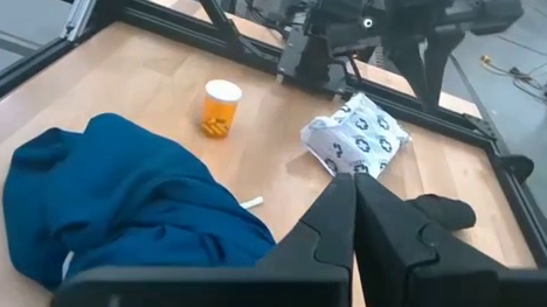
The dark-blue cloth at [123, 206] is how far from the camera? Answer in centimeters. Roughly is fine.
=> Approximately 30 cm.
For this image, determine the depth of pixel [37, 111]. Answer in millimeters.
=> Approximately 458 mm.
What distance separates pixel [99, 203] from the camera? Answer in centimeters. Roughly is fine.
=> Approximately 29 cm.
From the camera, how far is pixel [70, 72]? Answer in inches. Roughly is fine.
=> Approximately 21 in.
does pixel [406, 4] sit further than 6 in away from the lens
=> Yes.
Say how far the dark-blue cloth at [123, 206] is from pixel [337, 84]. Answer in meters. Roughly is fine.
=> Approximately 0.45 m.
